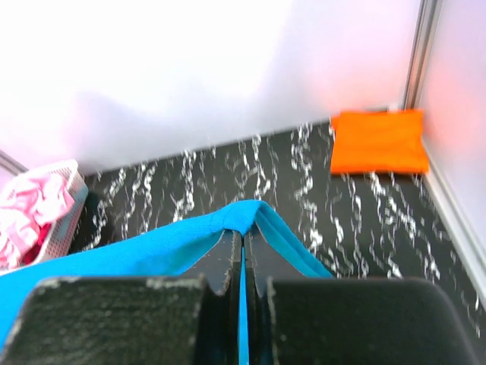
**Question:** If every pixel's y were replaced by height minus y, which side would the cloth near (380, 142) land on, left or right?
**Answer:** right

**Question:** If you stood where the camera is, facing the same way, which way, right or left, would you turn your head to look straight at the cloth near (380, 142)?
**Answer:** right

